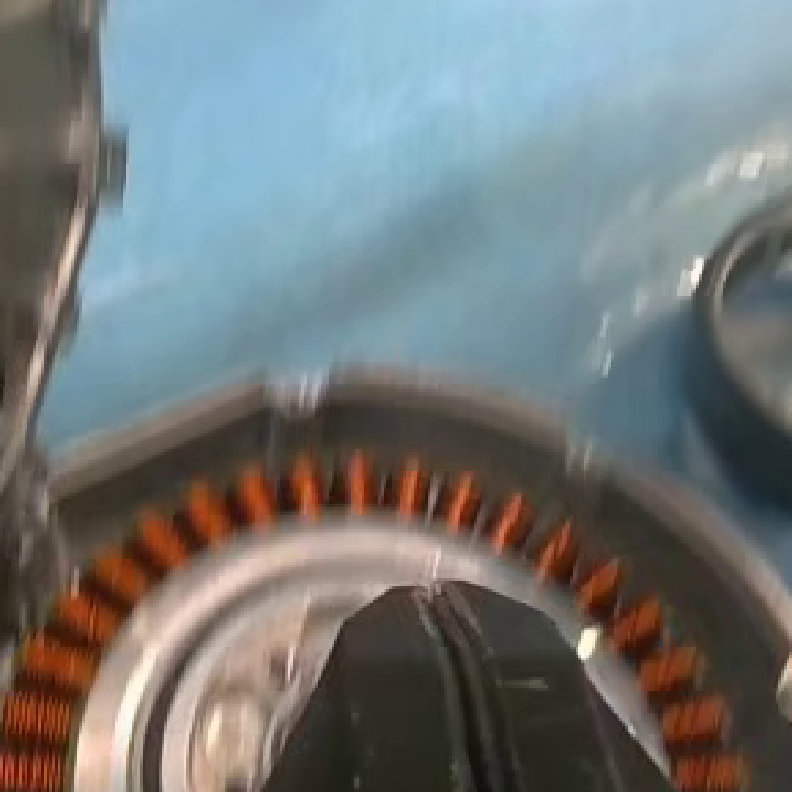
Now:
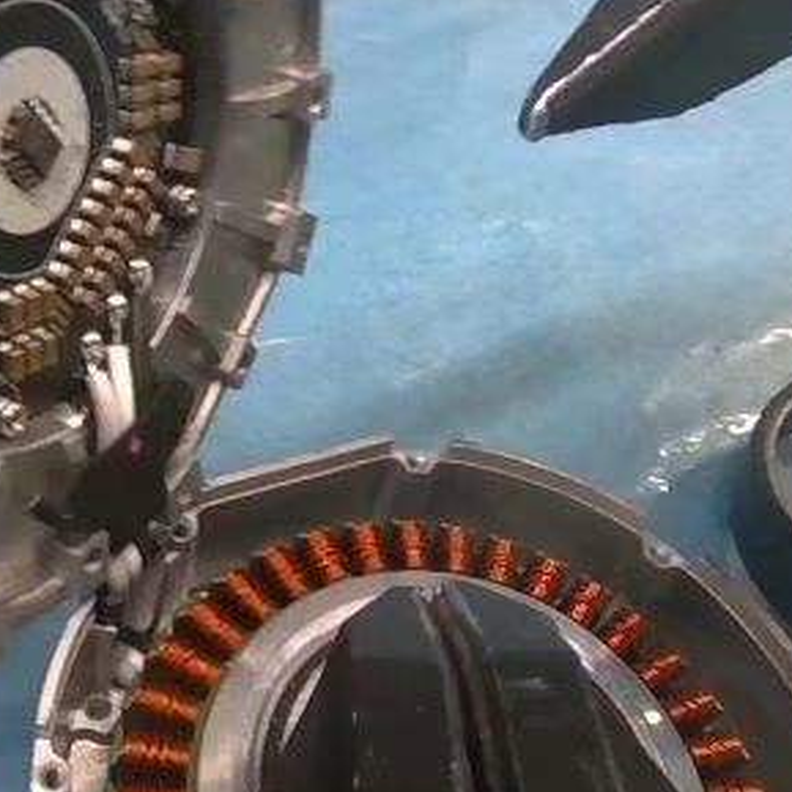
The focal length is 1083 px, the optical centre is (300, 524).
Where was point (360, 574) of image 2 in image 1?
[245, 524]
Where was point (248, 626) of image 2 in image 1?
[121, 607]
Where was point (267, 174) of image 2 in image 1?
[45, 95]
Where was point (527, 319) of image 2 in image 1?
[441, 196]
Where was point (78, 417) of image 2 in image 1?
out of view
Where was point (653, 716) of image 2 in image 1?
[596, 645]
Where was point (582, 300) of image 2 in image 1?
[501, 164]
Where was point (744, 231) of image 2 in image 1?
[679, 57]
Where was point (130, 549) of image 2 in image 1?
out of view
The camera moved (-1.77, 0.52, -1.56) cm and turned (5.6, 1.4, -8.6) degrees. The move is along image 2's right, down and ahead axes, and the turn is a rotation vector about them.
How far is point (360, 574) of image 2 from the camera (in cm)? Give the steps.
In image 1: (245, 524)
Lens distortion: small
Corrected for the turn = (245, 524) rotated by (-5.6, -1.4, 8.6) degrees = (211, 620)
Parallax in x = 211 - 360 = -149 px
Pixels from centre = 211 - 300 = -89 px
Depth = (focal length · move right - pixels from centre · move ahead) / parallax = (1083 · (-1.77) - (-89) · (-1.56)) / (-149) = (-1916.91 - 138.84) / (-149) = -2055.75 / (-149) = 13.8 cm
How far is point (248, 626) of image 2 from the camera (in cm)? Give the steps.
In image 1: (121, 607)
Lens distortion: small
Corrected for the turn = (121, 607) rotated by (-5.6, -1.4, 8.6) degrees = (73, 685)
Parallax in x = 73 - 248 = -175 px
Pixels from centre = 73 - 300 = -227 px
Depth = (focal length · move right - pixels from centre · move ahead) / parallax = (1083 · (-1.77) - (-227) · (-1.56)) / (-175) = (-1916.91 - 354.12) / (-175) = -2271.03 / (-175) = 13.0 cm
